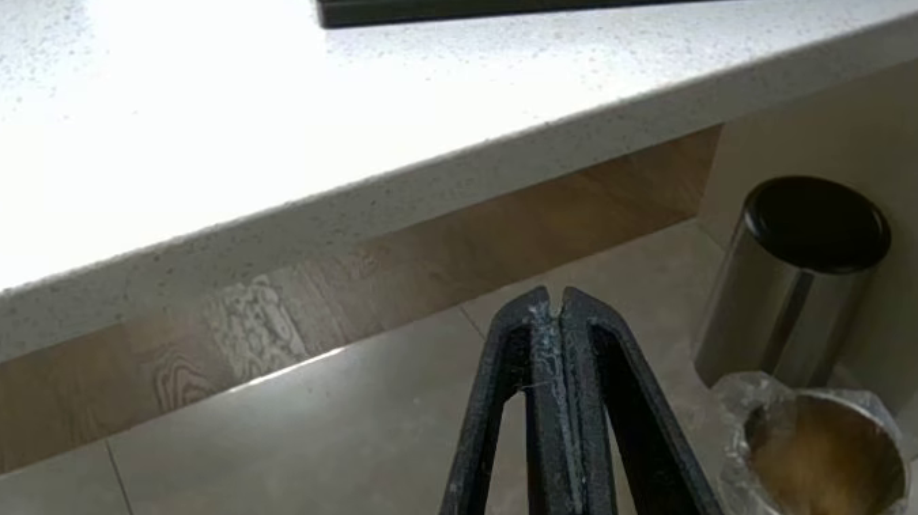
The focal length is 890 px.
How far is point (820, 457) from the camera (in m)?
1.064
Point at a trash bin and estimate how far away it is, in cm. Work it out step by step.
Location: (808, 249)
Edge pixels: (723, 265), (851, 313)
Span in pixels = √((851 - 723)² + (313 - 265)²) = 137 px
Actual span ≈ 18.3 cm
Depth = focal length · actual span / span in pixels = 890 · 18.3 / 137 = 118.9 cm
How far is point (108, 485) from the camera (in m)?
1.230
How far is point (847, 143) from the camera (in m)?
1.258
